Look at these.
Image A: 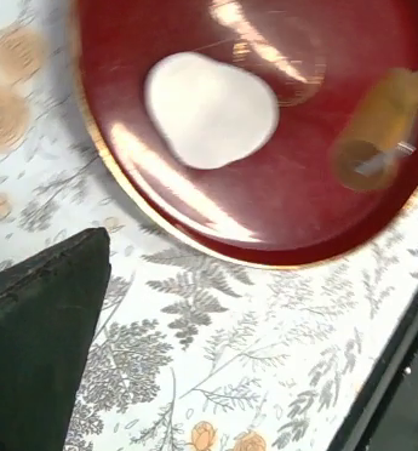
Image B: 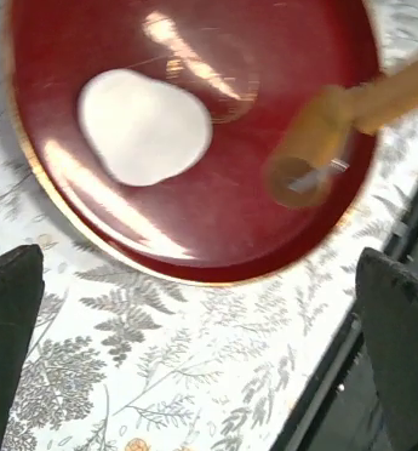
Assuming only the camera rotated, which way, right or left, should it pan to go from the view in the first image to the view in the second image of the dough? right
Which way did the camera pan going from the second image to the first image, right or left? left
